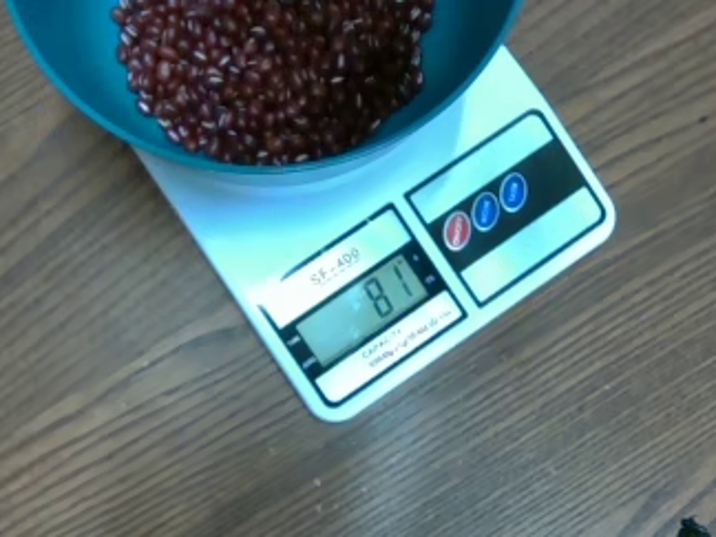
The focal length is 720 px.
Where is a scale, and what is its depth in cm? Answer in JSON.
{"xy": [376, 253], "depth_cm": 29.0}
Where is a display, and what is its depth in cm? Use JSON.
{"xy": [387, 295], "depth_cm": 29.0}
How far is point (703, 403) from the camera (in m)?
0.304
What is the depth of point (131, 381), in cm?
30.2
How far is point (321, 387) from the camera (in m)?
0.286
